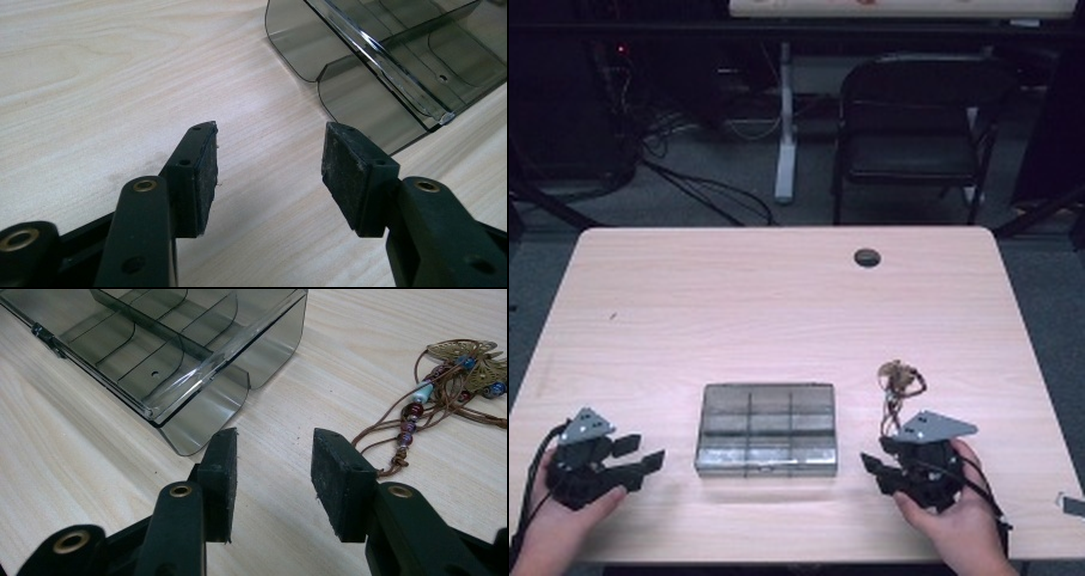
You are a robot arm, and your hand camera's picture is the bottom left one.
camera proximity the box at (x=180, y=355) vs the spot at (x=224, y=522): spot at (x=224, y=522)
straight-line distance the box at (x=180, y=355) to the spot at (x=250, y=386) (inches): 3
distance from camera to the spot at (x=257, y=405) (inches): 7
depth reading for the spot at (x=217, y=345) (inches): 8
camera depth of the spot at (x=250, y=386) (inches): 6
